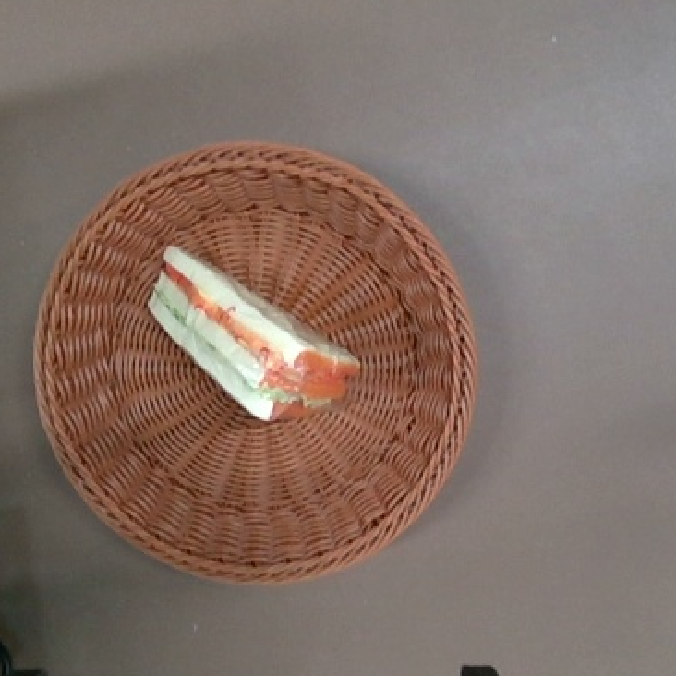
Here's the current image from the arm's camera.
Looking at the round wicker basket, how wide is it? I need it in centimeters.
29.2 cm
Depth of the round wicker basket from the viewer? I need it in centimeters.
51.3 cm
